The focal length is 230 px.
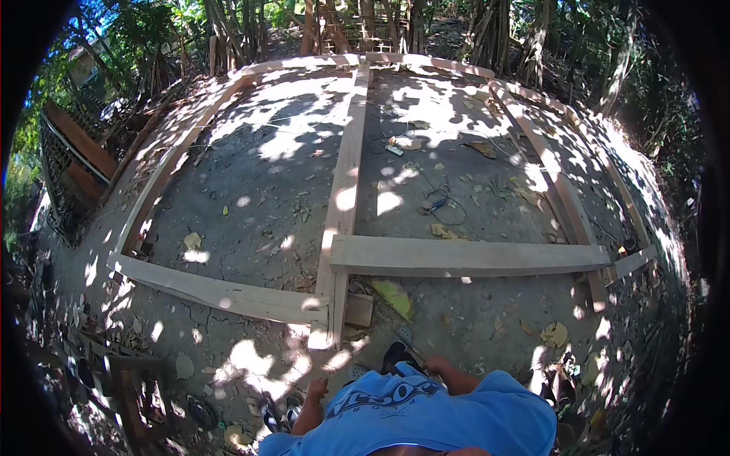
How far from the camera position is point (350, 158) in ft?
5.760

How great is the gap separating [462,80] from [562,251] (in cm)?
352.1

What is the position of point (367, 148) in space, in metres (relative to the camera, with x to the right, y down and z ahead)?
(0.064, -0.768, 2.219)

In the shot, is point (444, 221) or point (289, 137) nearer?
point (444, 221)

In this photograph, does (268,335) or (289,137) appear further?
(289,137)

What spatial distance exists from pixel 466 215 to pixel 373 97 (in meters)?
2.036

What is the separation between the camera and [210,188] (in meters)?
1.985

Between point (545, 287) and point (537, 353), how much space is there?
0.570m

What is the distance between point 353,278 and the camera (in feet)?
5.034

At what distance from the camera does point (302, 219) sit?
71.84 inches

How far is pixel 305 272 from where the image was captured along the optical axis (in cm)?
157.2

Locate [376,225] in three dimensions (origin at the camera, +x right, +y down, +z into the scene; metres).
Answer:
(0.124, 0.000, 1.776)

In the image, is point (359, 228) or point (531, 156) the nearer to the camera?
point (359, 228)

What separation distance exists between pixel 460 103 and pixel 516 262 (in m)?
2.725

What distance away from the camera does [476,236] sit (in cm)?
169.8

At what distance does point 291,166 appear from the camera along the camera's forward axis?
2.146 metres

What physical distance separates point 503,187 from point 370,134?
1475mm

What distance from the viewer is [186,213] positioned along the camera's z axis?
1822 mm

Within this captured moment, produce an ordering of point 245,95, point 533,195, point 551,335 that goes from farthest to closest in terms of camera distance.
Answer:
point 245,95 → point 533,195 → point 551,335

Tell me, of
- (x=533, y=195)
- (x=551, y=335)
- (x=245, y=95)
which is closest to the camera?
(x=551, y=335)

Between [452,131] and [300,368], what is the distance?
2823mm

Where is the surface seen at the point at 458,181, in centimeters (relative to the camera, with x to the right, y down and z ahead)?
(92.9, -42.4, 203.9)

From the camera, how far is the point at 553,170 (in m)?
1.740
